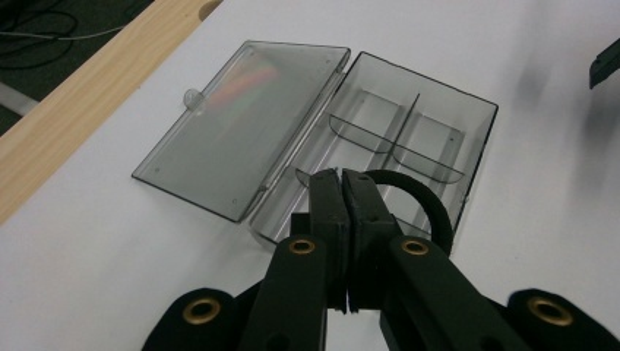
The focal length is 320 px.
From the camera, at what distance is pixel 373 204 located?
8.7 cm

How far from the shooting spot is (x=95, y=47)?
125.5 centimetres

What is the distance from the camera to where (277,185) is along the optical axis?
224 millimetres

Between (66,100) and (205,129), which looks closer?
(205,129)

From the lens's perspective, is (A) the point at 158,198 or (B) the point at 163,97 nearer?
(A) the point at 158,198

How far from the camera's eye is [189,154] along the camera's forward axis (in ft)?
0.928

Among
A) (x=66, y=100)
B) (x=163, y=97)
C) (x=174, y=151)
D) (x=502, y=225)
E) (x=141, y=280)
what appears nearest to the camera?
(x=141, y=280)

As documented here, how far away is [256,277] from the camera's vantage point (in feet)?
0.784

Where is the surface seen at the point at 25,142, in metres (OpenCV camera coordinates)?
(-0.284, -0.033, 0.314)

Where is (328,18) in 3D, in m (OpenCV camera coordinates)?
(0.021, -0.180, 0.361)

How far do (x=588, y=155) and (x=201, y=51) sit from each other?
1.282ft

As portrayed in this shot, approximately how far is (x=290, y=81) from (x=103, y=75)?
0.214 m

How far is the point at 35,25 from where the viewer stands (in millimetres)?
1307

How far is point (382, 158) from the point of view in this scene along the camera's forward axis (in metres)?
0.281

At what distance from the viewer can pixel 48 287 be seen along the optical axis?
0.235 m

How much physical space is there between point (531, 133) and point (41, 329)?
0.432 m

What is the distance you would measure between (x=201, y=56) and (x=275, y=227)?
206 mm
